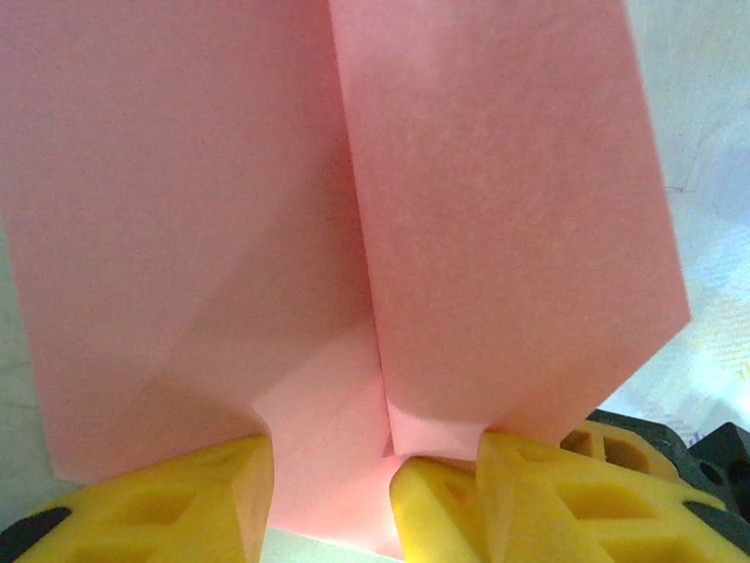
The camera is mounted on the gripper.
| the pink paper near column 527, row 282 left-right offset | Right 1.0 in. |
